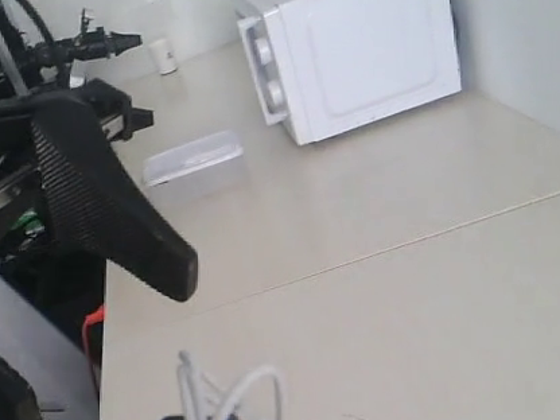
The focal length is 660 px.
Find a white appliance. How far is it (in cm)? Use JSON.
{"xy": [352, 57], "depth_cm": 115.5}
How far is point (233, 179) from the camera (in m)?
1.20
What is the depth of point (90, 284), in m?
1.39
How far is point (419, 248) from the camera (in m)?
0.86
